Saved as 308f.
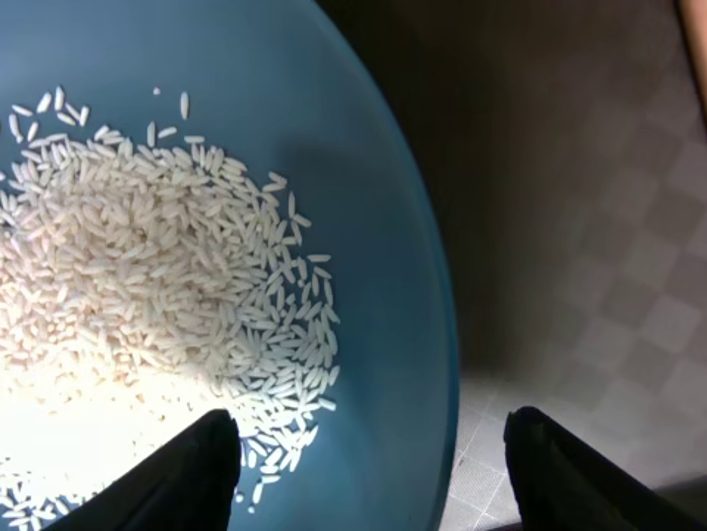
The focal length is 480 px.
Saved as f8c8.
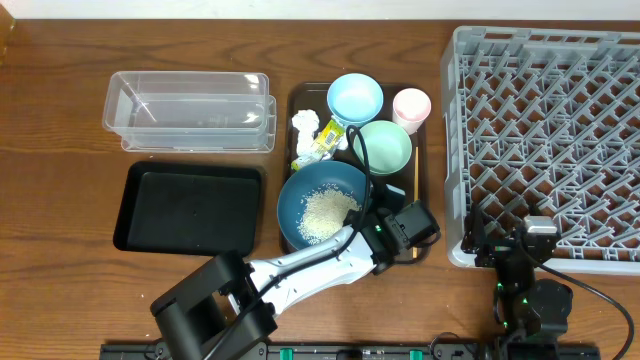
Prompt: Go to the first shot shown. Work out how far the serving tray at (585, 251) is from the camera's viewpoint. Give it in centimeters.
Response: 12.4 cm

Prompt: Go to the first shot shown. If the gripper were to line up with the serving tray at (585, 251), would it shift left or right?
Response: right

